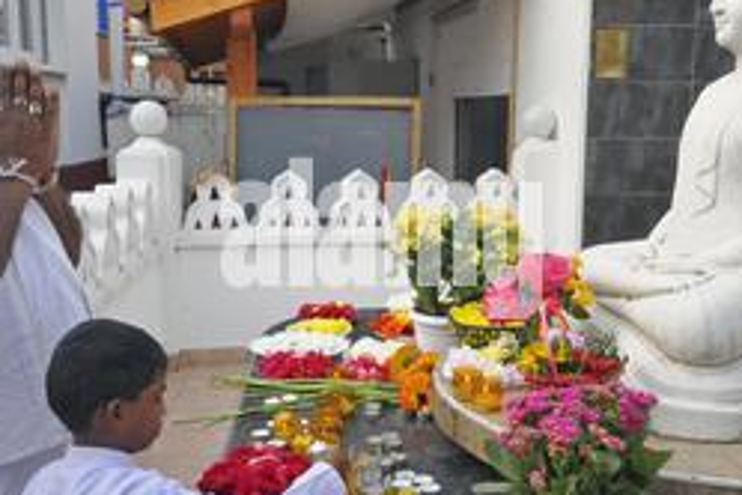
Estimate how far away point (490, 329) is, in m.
2.779
